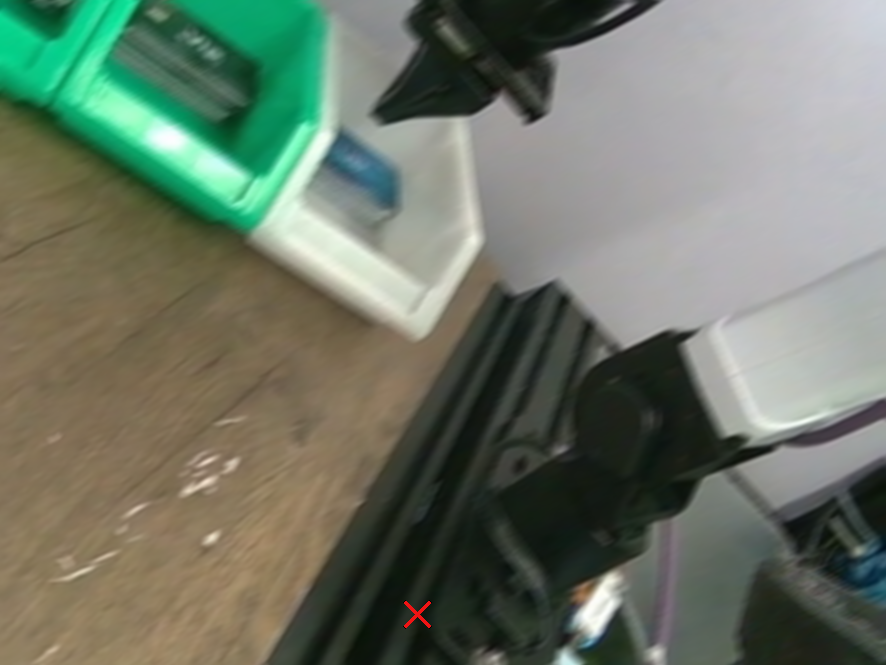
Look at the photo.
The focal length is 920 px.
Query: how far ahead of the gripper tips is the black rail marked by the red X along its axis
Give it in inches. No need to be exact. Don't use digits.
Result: Ten inches
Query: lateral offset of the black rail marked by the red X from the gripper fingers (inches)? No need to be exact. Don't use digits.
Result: Right by two inches
